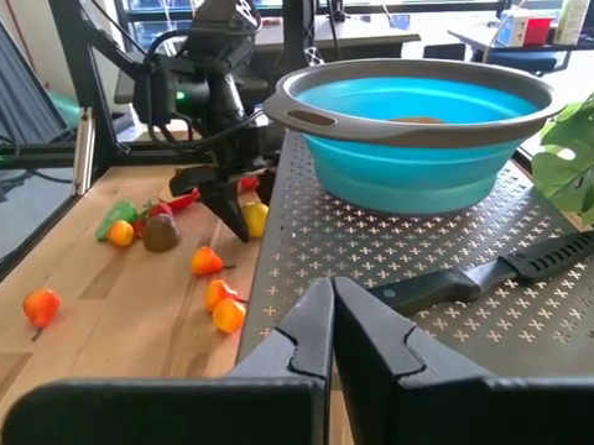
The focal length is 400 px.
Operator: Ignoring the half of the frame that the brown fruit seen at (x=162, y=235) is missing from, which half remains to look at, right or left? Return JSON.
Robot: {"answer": "left"}
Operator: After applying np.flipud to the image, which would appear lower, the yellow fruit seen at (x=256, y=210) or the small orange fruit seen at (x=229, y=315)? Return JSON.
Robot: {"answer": "the yellow fruit"}
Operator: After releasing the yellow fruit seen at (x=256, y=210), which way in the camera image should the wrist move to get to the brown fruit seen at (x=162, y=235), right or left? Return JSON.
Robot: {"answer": "left"}
